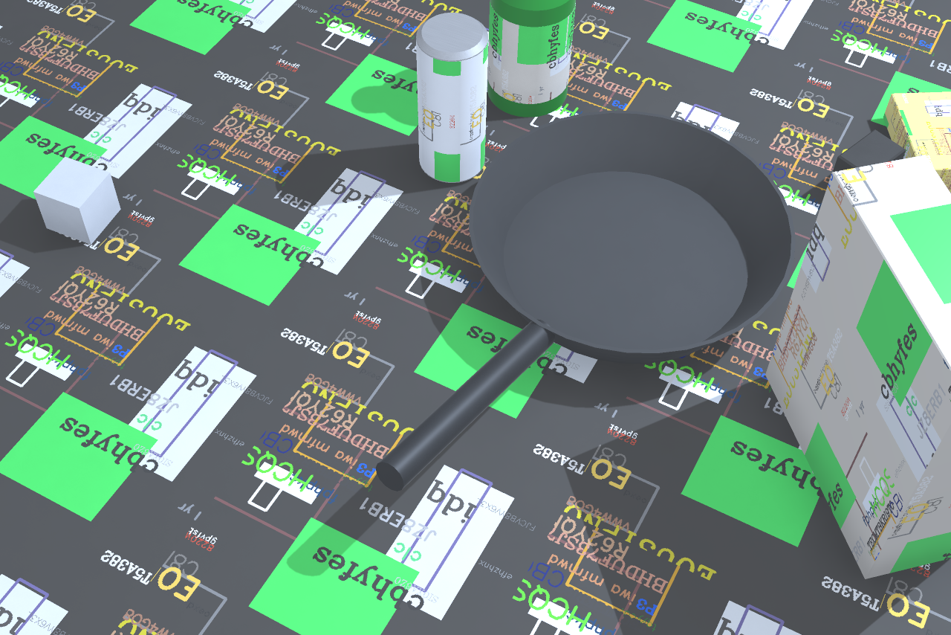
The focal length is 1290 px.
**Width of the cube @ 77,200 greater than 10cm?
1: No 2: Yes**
1

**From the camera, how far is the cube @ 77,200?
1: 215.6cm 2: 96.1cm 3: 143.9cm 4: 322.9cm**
2

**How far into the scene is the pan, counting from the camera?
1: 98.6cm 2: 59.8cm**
1

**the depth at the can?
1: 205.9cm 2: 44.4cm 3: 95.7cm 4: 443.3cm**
3

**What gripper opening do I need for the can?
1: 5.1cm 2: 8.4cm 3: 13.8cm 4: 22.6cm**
1

